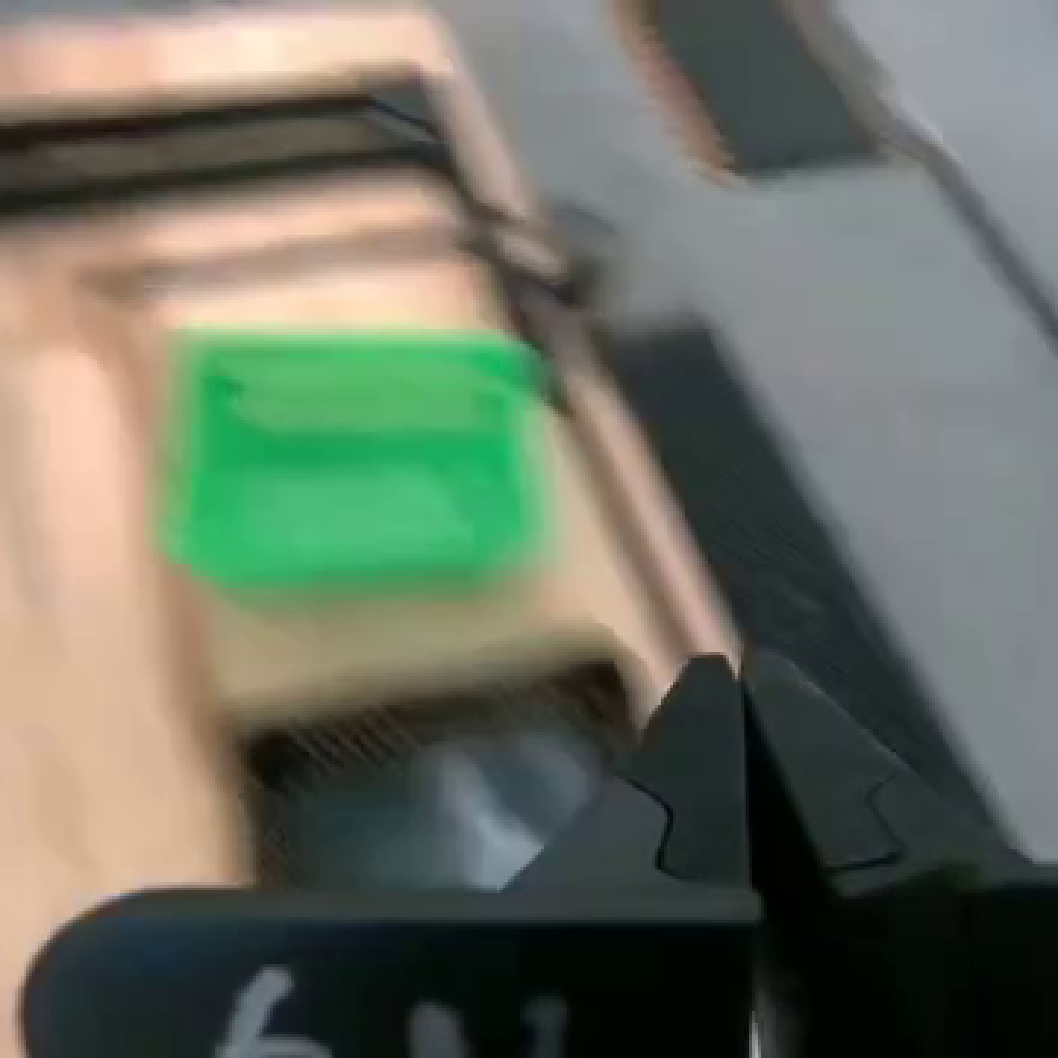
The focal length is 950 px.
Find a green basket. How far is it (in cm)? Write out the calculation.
Location: (357, 483)
Edge pixels: (351, 333), (351, 586)
Apparent size = 586 − 333 = 253 px
True size ≈ 12.2 cm
Depth = focal length × true size / apparent size = 950 × 12.2 / 253 = 45.8 cm
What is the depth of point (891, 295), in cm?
191.7
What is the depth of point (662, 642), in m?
0.478
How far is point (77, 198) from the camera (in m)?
0.580
